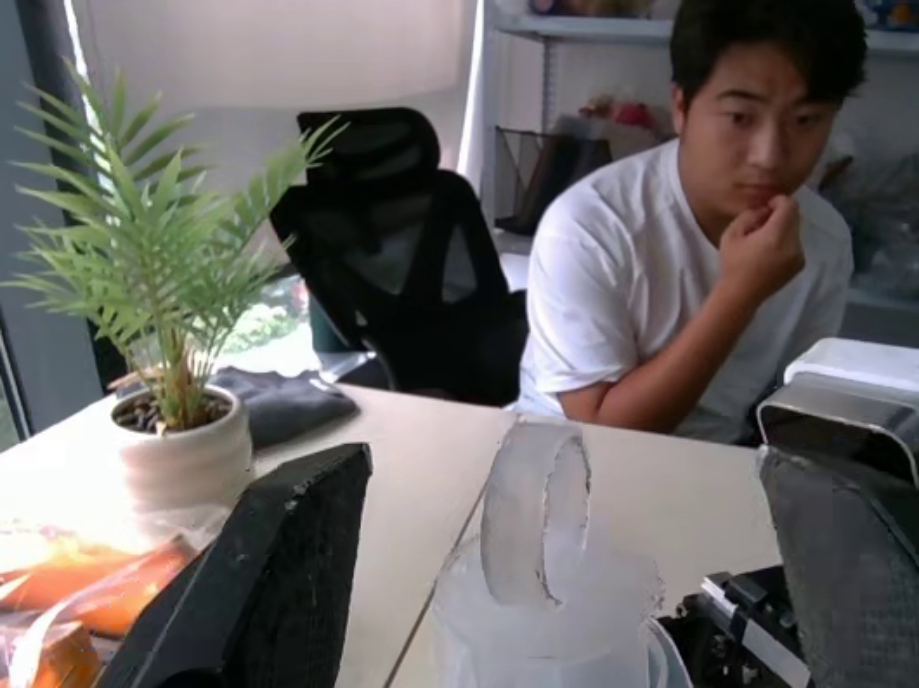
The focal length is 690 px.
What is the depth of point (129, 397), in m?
0.480
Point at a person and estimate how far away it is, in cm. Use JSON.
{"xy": [708, 278], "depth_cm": 84.5}
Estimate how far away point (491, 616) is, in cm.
9.9
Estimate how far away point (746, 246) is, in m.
0.736
